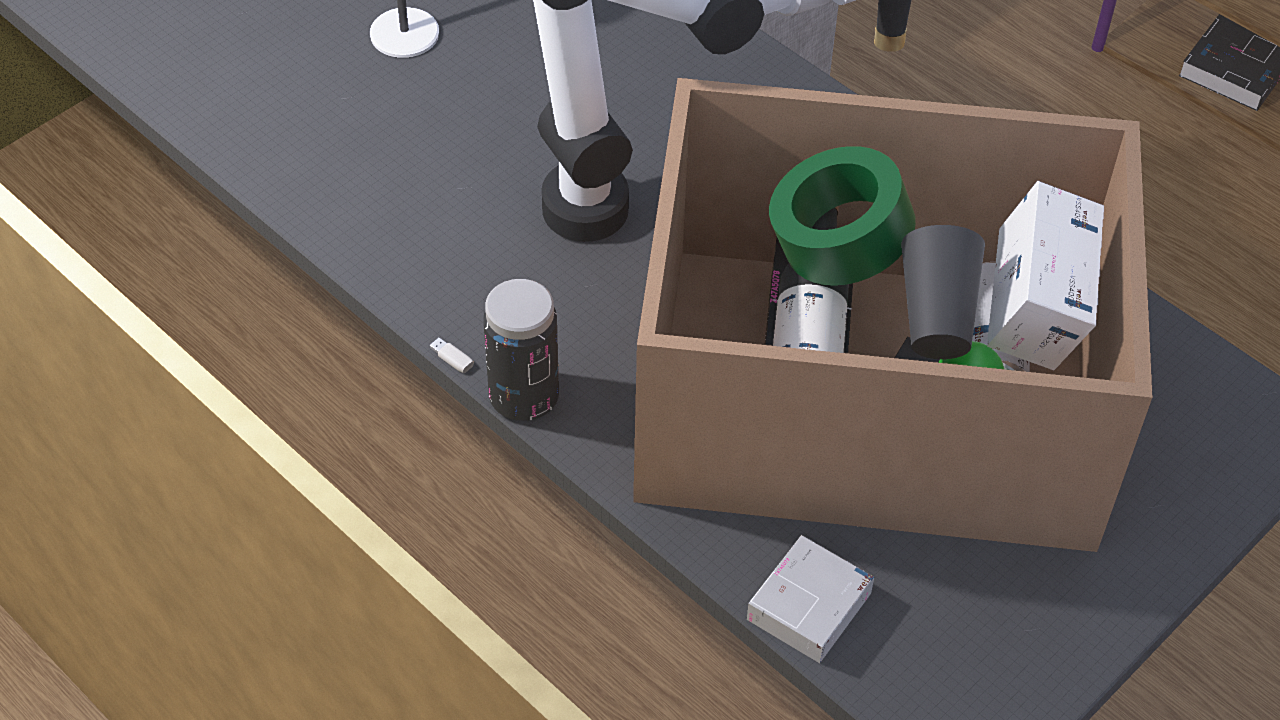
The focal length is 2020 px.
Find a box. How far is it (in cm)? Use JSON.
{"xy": [810, 598], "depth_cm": 166.7}
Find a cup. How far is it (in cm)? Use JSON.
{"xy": [942, 288], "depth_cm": 164.2}
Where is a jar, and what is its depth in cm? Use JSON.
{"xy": [521, 349], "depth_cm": 172.1}
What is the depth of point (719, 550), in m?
1.727
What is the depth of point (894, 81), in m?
3.258
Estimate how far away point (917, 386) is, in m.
1.583
